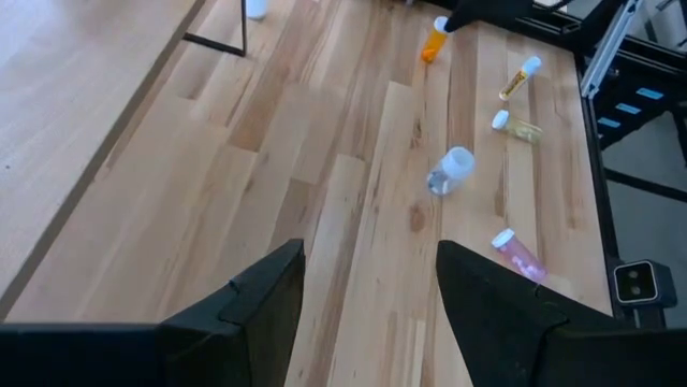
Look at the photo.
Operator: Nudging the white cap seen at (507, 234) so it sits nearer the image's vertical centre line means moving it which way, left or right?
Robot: left
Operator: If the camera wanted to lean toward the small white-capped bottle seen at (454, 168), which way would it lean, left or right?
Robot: right
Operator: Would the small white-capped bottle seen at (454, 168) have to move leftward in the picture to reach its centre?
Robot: yes
